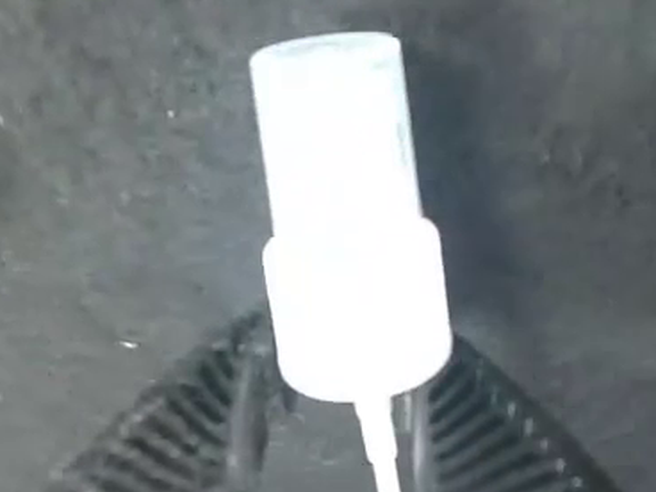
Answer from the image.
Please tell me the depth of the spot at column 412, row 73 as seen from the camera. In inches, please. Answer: 4.3 in or so.
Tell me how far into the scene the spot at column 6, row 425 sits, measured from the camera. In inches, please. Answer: The depth is 6.9 in.
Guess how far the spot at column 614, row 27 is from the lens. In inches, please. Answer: Depth: 3.9 in.
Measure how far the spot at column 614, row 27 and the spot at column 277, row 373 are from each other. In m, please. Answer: My estimate is 0.066 m.
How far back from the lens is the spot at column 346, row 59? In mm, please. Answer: The camera is 91 mm from the spot at column 346, row 59.
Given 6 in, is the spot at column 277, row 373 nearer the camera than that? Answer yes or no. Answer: Yes.
